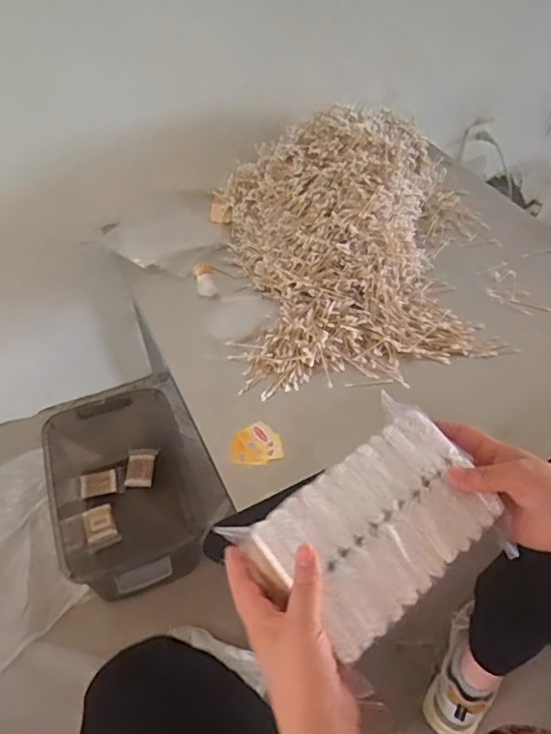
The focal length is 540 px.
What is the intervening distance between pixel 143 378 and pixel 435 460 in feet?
3.15

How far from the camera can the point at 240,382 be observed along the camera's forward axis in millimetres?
794

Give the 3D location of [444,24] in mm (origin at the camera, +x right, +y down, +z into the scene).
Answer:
(250, -506, 798)

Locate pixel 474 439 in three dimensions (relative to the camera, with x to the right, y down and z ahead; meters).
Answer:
(0.181, 0.066, 0.491)

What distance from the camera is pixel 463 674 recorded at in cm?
83.2

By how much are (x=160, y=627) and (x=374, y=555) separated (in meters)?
0.74

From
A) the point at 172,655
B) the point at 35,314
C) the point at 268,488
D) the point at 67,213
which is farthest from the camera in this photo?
the point at 35,314

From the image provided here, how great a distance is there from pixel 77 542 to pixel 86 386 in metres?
0.39

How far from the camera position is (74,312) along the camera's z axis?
1225 millimetres

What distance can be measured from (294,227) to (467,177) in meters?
0.43

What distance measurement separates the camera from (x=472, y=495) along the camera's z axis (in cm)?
44.4

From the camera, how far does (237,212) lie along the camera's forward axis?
3.217ft

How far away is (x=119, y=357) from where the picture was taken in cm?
128.3

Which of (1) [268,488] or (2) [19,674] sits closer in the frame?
(1) [268,488]

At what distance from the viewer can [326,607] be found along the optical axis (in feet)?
1.26

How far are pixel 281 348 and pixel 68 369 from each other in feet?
2.28

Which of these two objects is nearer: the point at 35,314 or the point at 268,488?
the point at 268,488

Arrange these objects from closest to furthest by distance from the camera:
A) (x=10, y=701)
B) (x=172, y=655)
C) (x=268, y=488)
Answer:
(x=172, y=655)
(x=268, y=488)
(x=10, y=701)

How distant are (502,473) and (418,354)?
0.39m

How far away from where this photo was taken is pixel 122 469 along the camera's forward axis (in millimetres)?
1167

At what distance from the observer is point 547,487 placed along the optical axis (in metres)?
0.43

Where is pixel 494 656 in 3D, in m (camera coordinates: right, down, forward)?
(0.312, 0.413, 0.770)

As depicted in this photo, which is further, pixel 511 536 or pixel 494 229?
pixel 494 229
